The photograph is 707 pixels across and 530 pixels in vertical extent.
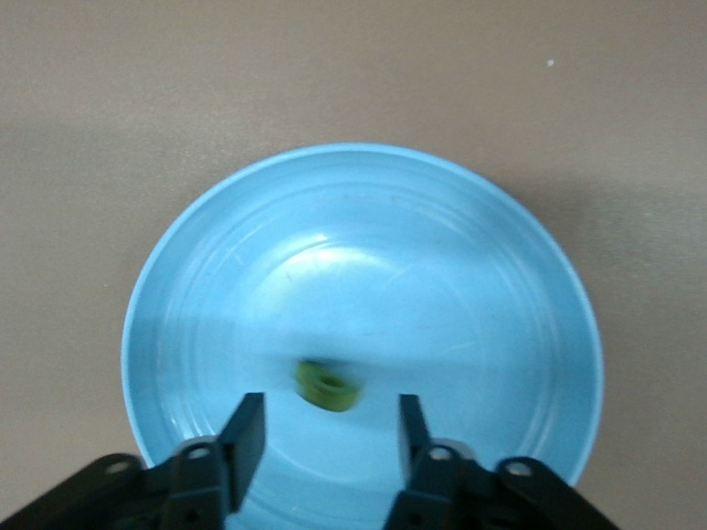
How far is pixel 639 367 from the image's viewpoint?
195 millimetres

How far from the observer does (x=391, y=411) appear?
0.202 m

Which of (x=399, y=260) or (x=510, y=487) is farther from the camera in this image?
(x=399, y=260)

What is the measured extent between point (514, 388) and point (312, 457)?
0.102m

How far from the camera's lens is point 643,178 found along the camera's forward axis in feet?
0.593

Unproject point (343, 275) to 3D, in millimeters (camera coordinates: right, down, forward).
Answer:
(-6, 3, 192)

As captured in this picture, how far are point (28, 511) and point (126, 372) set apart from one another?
3.73 inches

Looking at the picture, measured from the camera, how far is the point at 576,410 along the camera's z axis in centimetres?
17.7

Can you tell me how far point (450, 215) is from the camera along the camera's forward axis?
0.179m

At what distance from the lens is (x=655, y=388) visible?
0.643 ft

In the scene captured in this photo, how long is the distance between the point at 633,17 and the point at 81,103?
0.781 ft

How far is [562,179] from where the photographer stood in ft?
0.601

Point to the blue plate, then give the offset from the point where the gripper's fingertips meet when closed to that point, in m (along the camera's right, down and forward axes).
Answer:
(443,276), offset (0.048, -0.059, 0.025)

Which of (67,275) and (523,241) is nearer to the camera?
(523,241)

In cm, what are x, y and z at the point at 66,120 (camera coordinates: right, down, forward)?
(-13.2, -6.8, 19.3)

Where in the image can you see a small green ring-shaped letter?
(328, 388)

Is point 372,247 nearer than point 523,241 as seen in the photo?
No

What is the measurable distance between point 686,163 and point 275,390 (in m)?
0.206

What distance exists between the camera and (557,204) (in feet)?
0.608
